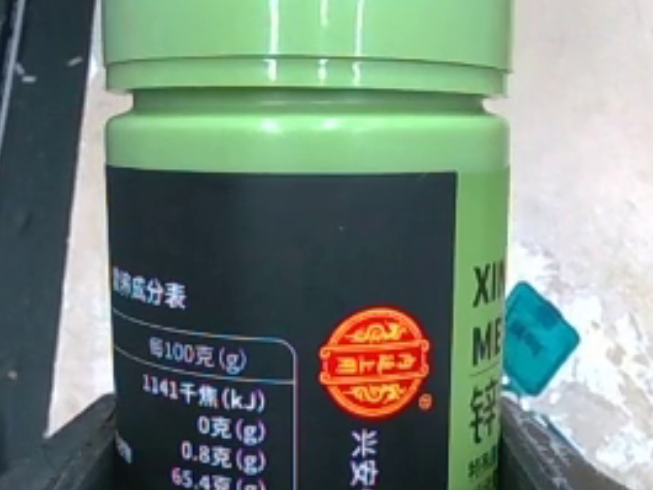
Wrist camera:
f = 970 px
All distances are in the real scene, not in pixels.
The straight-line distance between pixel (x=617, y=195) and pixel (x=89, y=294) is 21.6cm.
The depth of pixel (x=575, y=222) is 39.3cm.
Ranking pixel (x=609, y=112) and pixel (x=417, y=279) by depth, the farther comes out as pixel (x=609, y=112).
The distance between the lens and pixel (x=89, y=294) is 38.3cm.
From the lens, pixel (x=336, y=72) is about 9.7cm away.
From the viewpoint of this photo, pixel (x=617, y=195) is 39.8cm away.
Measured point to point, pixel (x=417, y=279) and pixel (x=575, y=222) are 30.5cm apart.
